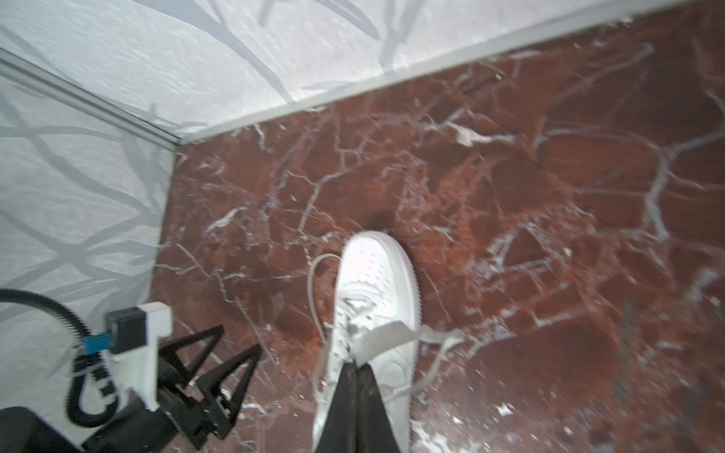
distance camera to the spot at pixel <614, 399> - 9.1 in
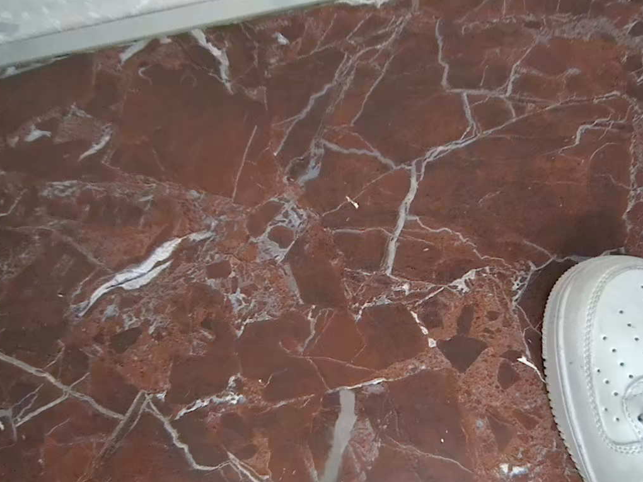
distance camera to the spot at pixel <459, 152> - 12.6 in
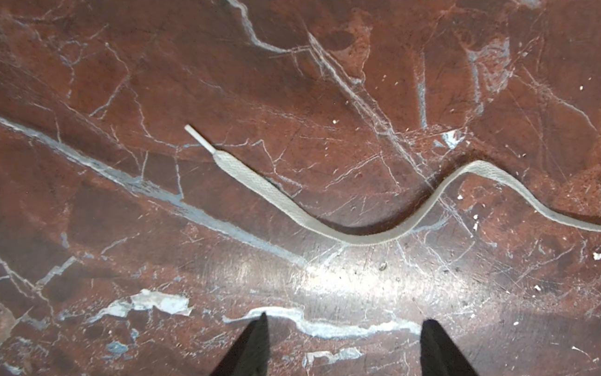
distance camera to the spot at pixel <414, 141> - 6.4 in
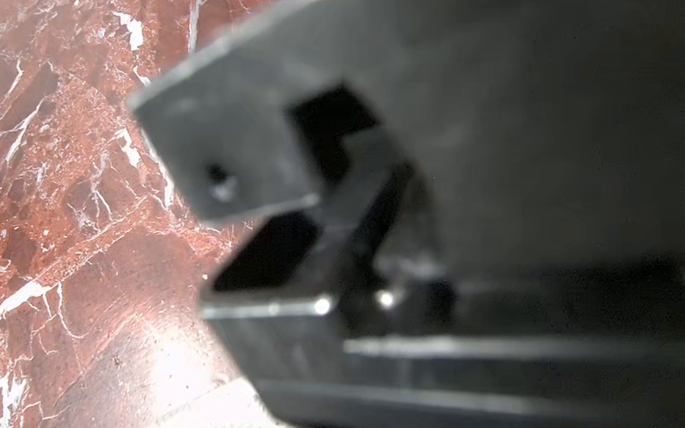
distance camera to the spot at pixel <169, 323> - 9.5 in
